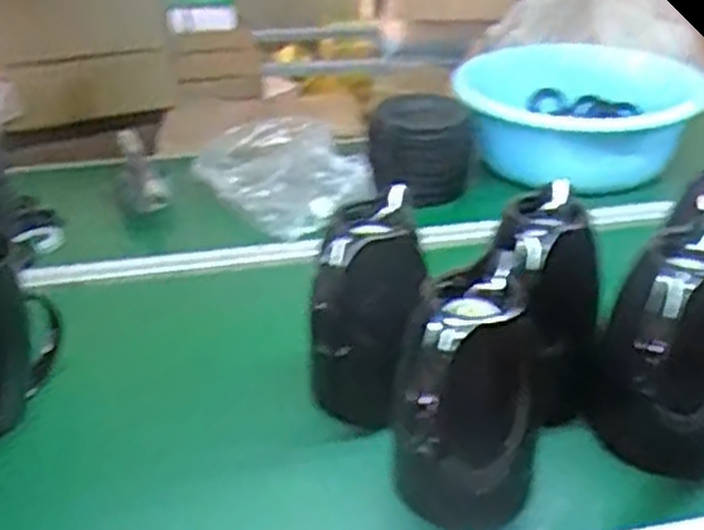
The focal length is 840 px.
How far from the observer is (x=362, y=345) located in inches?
31.50

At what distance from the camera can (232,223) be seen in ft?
4.13

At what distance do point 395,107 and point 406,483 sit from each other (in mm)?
600

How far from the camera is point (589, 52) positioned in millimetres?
1392

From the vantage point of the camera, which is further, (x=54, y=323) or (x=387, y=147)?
(x=387, y=147)

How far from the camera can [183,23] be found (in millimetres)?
2089

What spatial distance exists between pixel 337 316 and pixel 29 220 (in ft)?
1.83

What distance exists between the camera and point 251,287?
1040 millimetres

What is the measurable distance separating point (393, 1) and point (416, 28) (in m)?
0.12

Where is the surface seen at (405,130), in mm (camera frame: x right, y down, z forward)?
(78, -194, 1216)

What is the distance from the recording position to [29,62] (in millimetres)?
1606

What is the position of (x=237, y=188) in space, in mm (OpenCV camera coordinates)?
(-170, -113, 1254)

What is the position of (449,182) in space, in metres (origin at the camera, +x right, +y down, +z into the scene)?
(0.149, -0.126, 1.285)

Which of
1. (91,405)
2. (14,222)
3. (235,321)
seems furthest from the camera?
(14,222)

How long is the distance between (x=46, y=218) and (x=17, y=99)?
536 mm

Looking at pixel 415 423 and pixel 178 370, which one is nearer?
pixel 415 423

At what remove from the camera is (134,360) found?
95.6 cm

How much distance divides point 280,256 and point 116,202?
0.952 ft

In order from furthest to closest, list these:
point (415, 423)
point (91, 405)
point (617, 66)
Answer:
point (617, 66) → point (91, 405) → point (415, 423)

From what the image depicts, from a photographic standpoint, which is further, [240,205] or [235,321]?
[240,205]

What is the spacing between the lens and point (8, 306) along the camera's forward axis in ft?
2.42

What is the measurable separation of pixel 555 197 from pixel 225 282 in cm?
43.1

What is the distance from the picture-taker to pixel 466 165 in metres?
1.28
